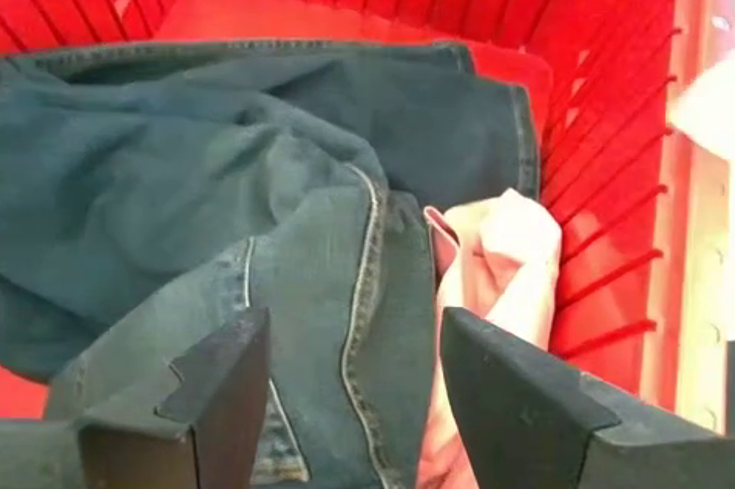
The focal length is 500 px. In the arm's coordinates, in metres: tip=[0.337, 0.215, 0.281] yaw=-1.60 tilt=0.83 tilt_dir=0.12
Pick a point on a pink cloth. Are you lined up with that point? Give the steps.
Pink cloth: at (493, 287)
Spot straight below the gripper: (385, 429)
Offset right in the image: about 0.071 m
Offset up in the image: about 0.084 m
Image right, in the arm's axes = (cos(yaw), sin(yaw)) = (cos(-1.60), sin(-1.60)) = (-0.029, -1.000)
Image up, in the arm's axes = (-sin(yaw), cos(yaw)) = (1.000, -0.029)
Move = offset right * image right + offset up * image up = 0.071 * (-0.029, -1.000) + 0.084 * (1.000, -0.029) = (0.082, -0.073) m
Goal = tip + move = (0.337, 0.215) + (0.082, -0.073) = (0.419, 0.142) m
Length of the move = sqrt(0.082^2 + (-0.073)^2) = 0.110 m
Lined up (within 0.02 m)? 0.110 >= 0.02, so no
